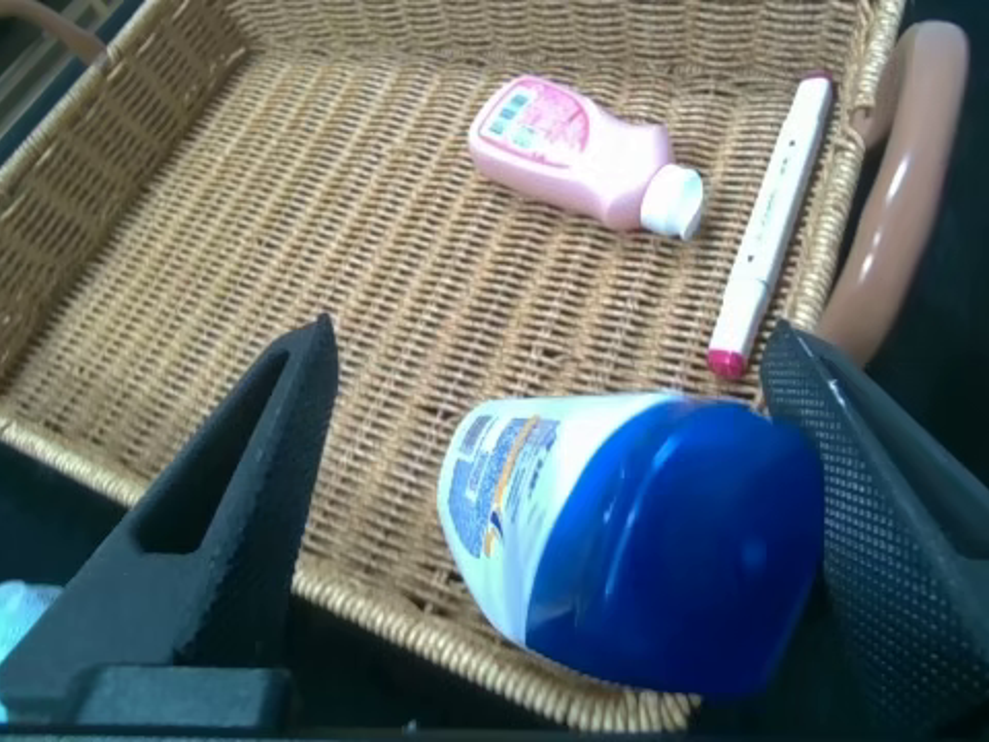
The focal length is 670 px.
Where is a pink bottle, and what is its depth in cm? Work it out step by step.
Position in the image: (577, 167)
Edges: (570, 209), (608, 114)
Size in the image = sqrt((608 - 570)^2 + (209 - 114)^2) = 102 px
Actual size ≈ 4.3 cm
Depth = focal length * actual size / size in the image = 670 * 4.3 / 102 = 28.2 cm
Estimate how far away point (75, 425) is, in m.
0.336
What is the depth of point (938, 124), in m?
0.151
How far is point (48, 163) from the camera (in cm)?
36.1
